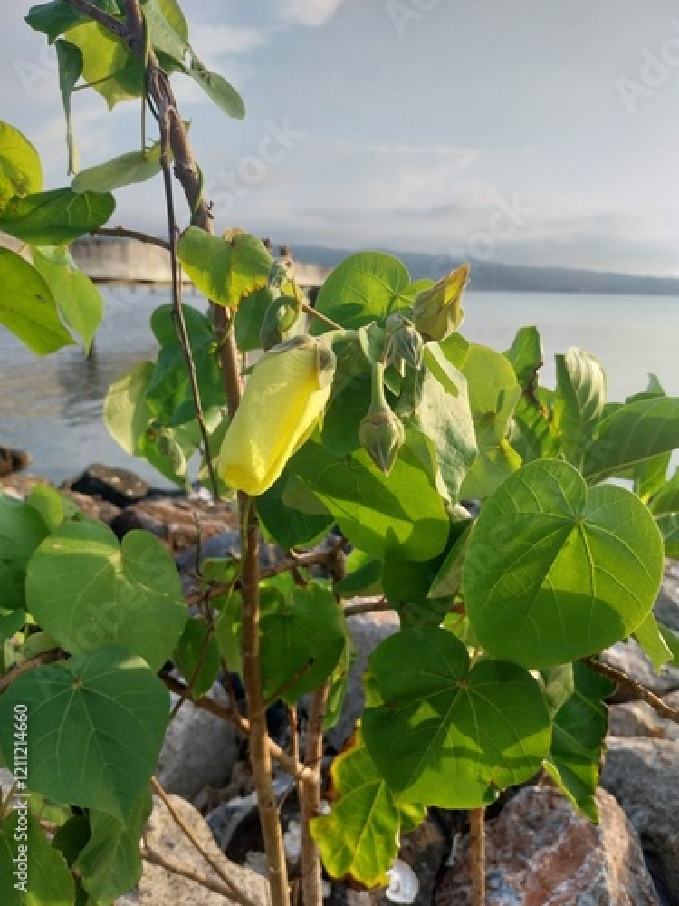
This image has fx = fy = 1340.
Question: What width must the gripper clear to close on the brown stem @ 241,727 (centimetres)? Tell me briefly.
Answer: roughly 1.0 centimeters

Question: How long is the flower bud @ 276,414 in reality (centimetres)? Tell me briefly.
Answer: 7.8 centimeters or so.

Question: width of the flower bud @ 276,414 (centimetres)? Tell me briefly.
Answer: That'd be about 3.6 centimeters.

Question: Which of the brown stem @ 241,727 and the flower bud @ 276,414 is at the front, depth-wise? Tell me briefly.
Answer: That would be the flower bud.

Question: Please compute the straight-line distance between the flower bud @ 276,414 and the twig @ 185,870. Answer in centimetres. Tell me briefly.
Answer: 44.5 centimeters or so.

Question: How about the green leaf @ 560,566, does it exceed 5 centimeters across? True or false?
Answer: true

